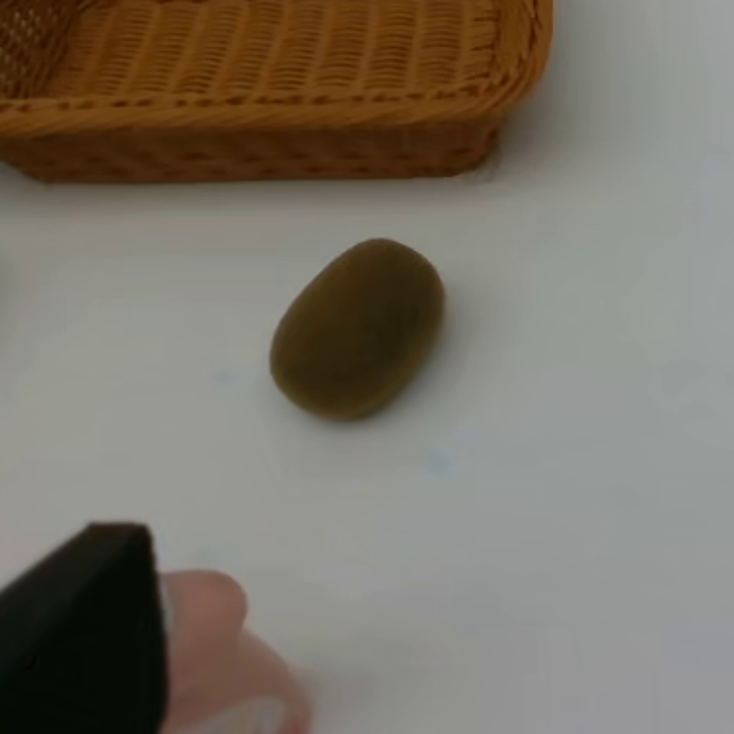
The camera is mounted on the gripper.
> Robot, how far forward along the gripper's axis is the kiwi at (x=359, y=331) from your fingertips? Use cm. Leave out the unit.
31.3
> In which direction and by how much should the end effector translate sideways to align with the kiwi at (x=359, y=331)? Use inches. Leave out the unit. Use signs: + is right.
-2.5
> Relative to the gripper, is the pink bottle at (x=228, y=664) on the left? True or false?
true
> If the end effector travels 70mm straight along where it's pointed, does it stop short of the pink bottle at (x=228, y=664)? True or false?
true
